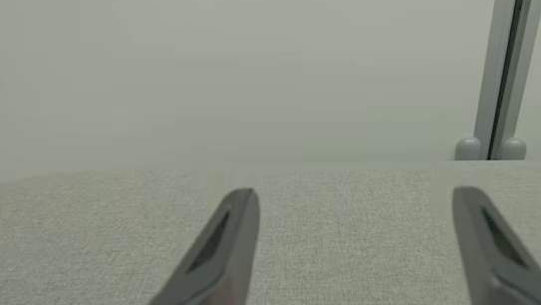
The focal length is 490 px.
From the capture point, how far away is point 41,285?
12.49 inches

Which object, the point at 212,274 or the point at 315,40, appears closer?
the point at 212,274

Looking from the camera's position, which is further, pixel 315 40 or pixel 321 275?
pixel 315 40

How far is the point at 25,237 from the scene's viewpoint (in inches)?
14.74

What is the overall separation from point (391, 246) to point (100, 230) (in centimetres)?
20.3

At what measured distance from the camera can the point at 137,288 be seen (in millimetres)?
301

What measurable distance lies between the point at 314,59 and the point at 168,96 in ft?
0.742

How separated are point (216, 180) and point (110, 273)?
12.9 cm

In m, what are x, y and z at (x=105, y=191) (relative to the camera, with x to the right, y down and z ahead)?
(-0.132, 0.033, 0.428)

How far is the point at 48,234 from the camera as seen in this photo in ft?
1.220

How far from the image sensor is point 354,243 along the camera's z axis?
318 mm

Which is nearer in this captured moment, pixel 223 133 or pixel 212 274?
pixel 212 274

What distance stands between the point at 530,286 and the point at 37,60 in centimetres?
80.9

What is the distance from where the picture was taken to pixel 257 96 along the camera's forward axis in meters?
0.758

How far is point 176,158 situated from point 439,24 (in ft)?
1.496

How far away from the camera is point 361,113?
0.750 metres

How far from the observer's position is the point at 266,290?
0.286 metres

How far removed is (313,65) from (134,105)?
0.912 feet

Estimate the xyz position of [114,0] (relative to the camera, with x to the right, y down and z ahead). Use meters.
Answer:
(-0.208, -0.206, 0.718)

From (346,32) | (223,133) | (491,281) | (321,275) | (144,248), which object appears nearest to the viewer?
(491,281)

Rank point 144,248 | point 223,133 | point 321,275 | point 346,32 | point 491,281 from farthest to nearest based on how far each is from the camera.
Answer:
point 223,133
point 346,32
point 144,248
point 321,275
point 491,281

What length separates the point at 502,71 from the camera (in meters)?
0.700

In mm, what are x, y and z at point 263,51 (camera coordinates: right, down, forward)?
(-8, -146, 725)
